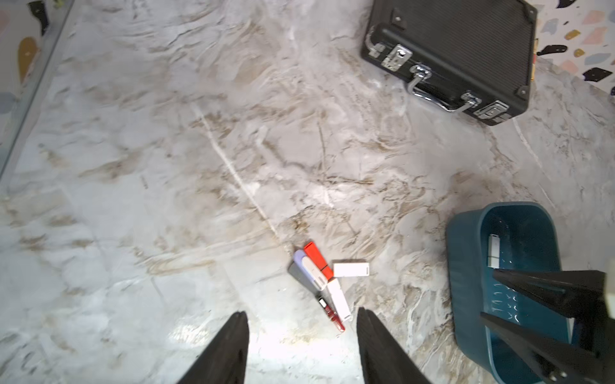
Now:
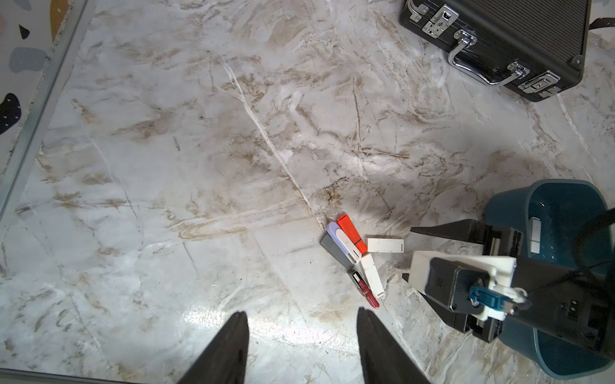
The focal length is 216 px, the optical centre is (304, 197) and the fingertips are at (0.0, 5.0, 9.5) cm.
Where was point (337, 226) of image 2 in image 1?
[303, 254]
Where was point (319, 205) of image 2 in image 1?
[287, 234]
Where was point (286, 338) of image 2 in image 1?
[256, 366]
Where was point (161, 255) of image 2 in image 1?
[129, 292]
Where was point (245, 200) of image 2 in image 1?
[213, 233]
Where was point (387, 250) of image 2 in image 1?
[353, 274]
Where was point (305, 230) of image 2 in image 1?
[273, 259]
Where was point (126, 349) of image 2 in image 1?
out of view
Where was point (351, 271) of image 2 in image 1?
[318, 297]
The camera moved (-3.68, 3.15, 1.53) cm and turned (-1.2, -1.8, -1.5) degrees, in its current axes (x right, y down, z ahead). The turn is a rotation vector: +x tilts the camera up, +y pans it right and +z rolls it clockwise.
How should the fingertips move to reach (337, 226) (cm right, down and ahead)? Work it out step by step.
Same point in image 1: (303, 254)
Lens distortion: small
With the camera's turn undone = (303, 254) rotated by (1.2, 1.8, 1.5) degrees = (308, 249)
Parallax in x = 308 − 337 = -29 px
Pixels from centre = 308 − 304 = 4 px
Depth = (focal length × move right − pixels from centre × move ahead) / parallax = (216 × (-3.68) − 4 × 1.53) / (-29) = (-794.88 − 6.12) / (-29) = -801 / (-29) = 27.6 cm
Right of the camera ≈ 4.2 cm
Down from the camera ≈ 3.5 cm
Offset = (right, down, depth) − fingertips = (4.2, 3.5, 27.6) − (0.0, 5.0, 9.5) = (4.2, -1.5, 18.1) cm
If I closed now, would that point be between the fingertips? no
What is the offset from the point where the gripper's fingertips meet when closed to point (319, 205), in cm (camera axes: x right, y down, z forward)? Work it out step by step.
Same point in image 1: (287, 234)
Lens distortion: small
With the camera's turn undone = (287, 234) rotated by (1.2, 1.8, 1.5) degrees = (293, 229)
Parallax in x = 293 − 319 = -26 px
Pixels from centre = 293 − 304 = -11 px
Depth = (focal length × move right − pixels from centre × move ahead) / parallax = (216 × (-3.68) − (-11) × 1.53) / (-26) = (-794.88 − (-16.83)) / (-26) = -778.05 / (-26) = 29.9 cm
Right of the camera = (x − centre x) × depth / focal length = (319 − 304) × 29.9 / 216 = 2.1 cm
Down from the camera = (y − centre y) × depth / focal length = (205 − 197) × 29.9 / 216 = 1.1 cm
Offset = (right, down, depth) − fingertips = (2.1, 1.1, 29.9) − (0.0, 5.0, 9.5) = (2.1, -3.9, 20.4) cm
If I closed now, would that point be between the fingertips? no
